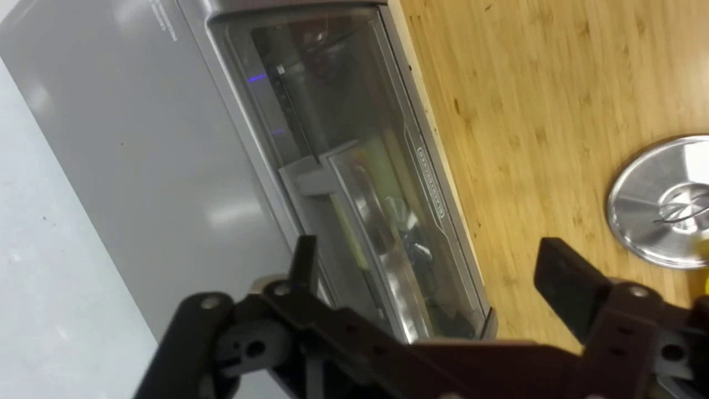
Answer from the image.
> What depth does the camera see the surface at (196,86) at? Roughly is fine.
0.23 m
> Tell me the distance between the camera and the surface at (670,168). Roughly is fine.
0.35 m
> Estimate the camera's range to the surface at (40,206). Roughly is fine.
0.36 m
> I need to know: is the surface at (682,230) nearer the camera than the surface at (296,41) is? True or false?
False
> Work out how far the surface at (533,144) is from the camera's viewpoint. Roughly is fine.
0.40 m
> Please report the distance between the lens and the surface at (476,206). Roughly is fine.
0.45 m
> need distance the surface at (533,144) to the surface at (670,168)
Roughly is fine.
0.11 m
